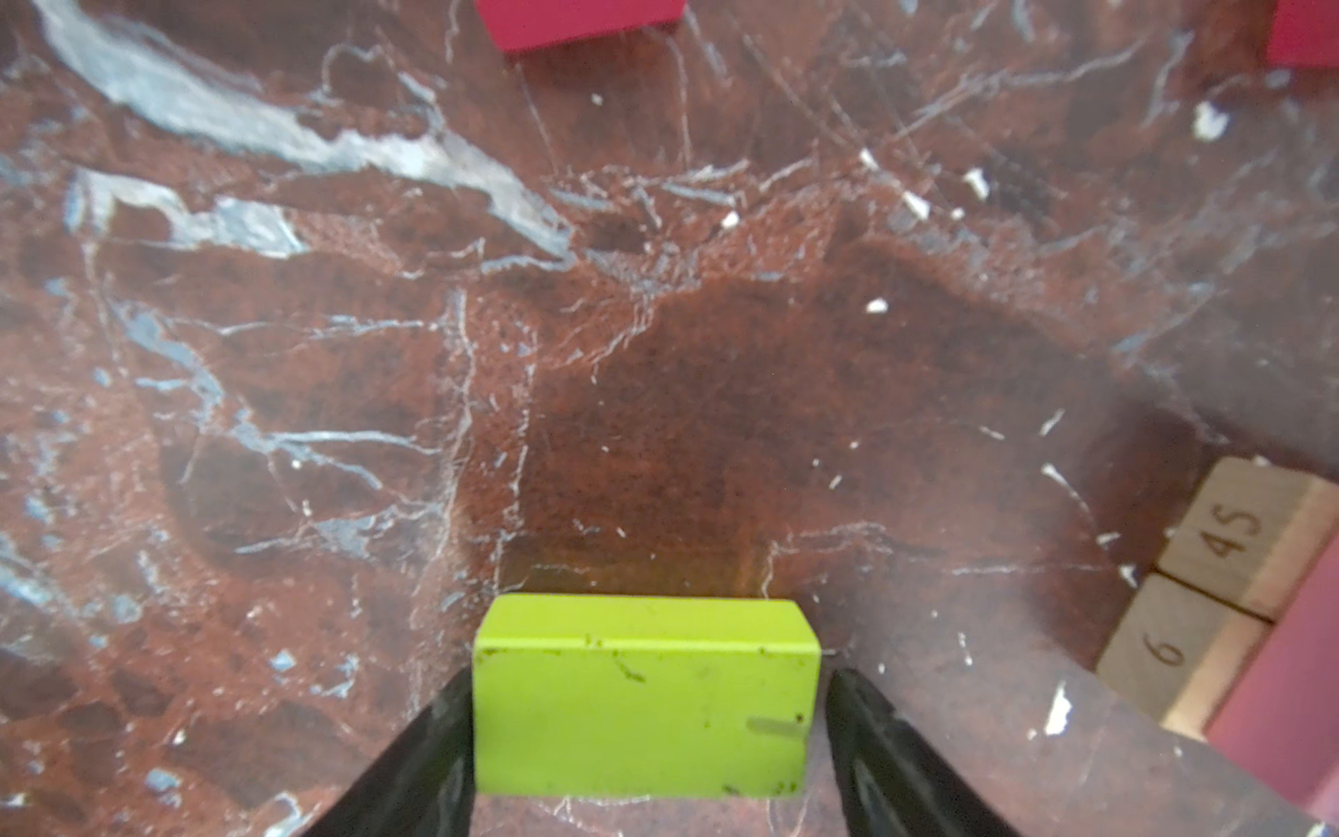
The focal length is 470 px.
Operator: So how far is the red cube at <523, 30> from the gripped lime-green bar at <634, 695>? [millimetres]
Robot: ~102mm
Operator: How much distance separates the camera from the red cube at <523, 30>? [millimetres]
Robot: ~71mm
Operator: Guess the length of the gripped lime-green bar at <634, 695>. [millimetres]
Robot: ~60mm
